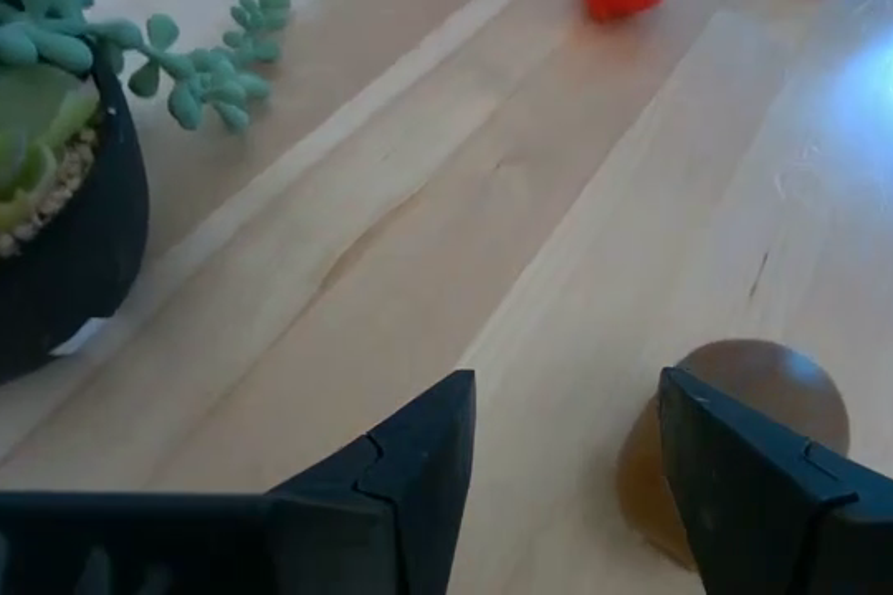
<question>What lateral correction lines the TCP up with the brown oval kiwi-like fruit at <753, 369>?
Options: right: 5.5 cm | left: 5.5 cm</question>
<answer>right: 5.5 cm</answer>
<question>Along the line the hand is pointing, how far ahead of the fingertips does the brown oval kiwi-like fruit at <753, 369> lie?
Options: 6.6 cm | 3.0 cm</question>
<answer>3.0 cm</answer>
